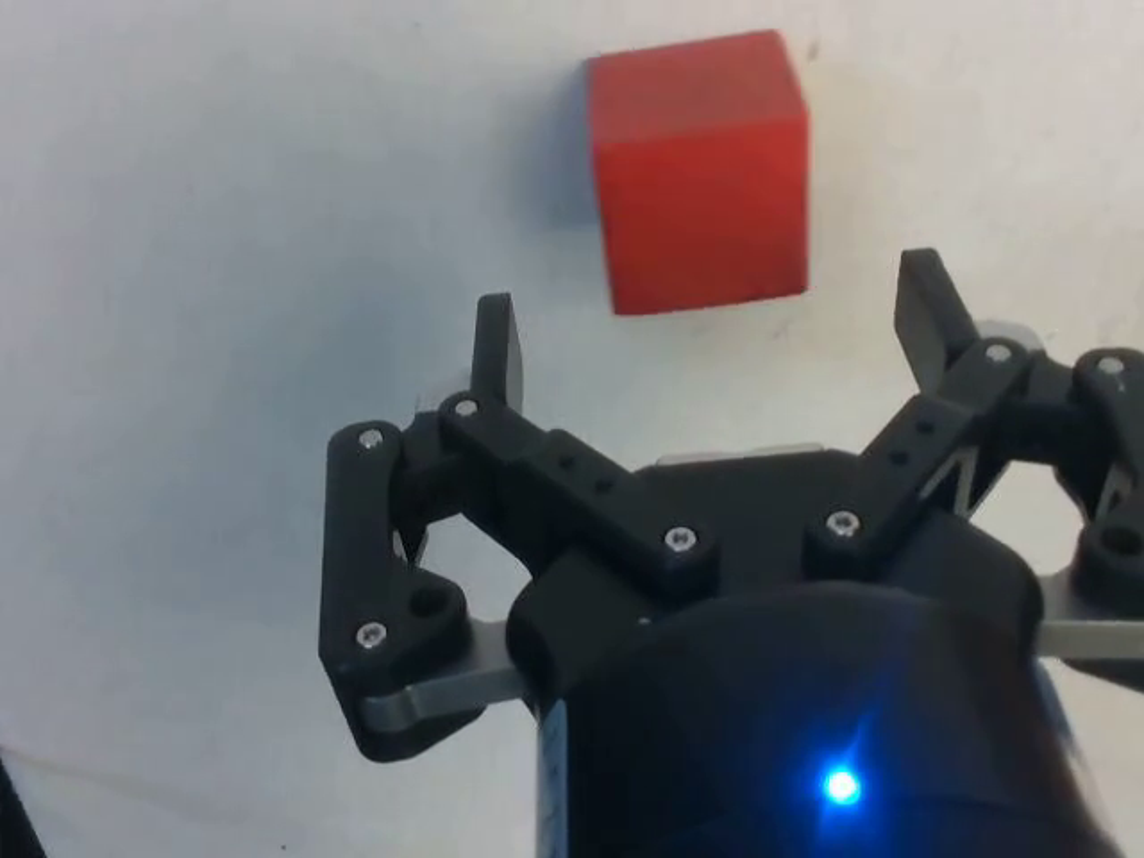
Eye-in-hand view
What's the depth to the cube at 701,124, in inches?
about 9.7 in
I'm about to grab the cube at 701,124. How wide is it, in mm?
about 48 mm
